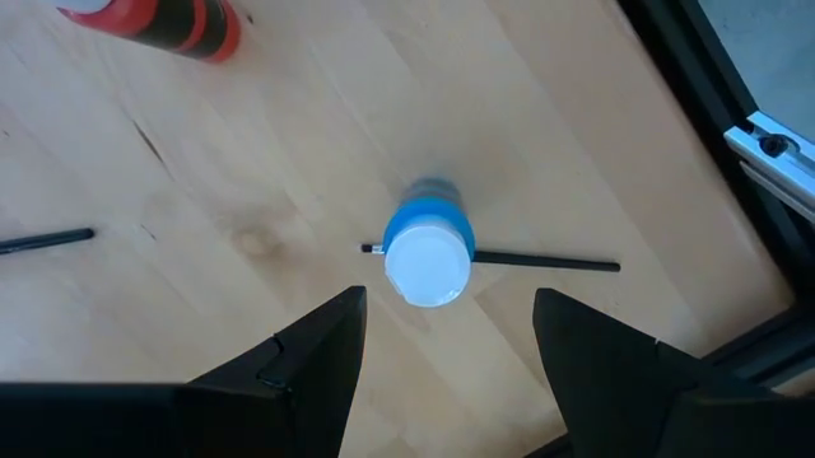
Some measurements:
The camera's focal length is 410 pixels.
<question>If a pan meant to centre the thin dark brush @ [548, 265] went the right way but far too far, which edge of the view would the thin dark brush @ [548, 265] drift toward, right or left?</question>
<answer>left</answer>
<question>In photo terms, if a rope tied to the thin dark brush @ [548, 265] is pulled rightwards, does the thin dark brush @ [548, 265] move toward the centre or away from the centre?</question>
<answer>away from the centre</answer>
